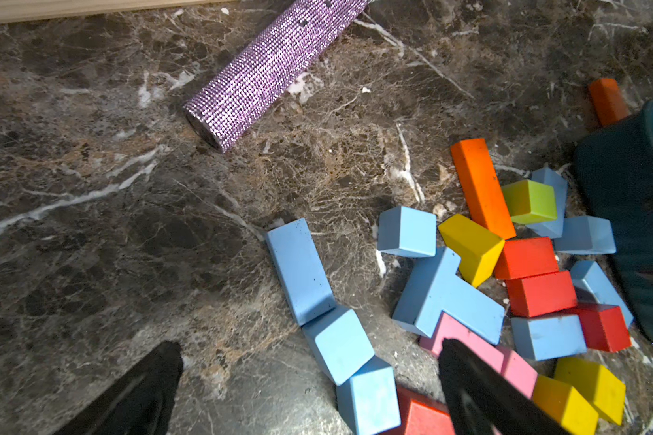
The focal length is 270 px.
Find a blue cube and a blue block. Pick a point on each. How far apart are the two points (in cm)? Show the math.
Blue cube: at (405, 226), depth ≈ 18.8 cm
Blue block: at (300, 270), depth ≈ 17.6 cm
Difference in the image plane ≈ 7.9 cm
Depth difference = 18.8 - 17.6 = 1.2 cm
Distance = √(difference in the image plane² + depth difference²) = √(7.9² + 1.2²) = 8.0 cm
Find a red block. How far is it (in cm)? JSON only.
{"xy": [540, 295], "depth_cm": 22.4}
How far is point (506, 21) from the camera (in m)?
0.33
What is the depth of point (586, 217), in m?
0.24
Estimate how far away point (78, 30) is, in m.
0.19
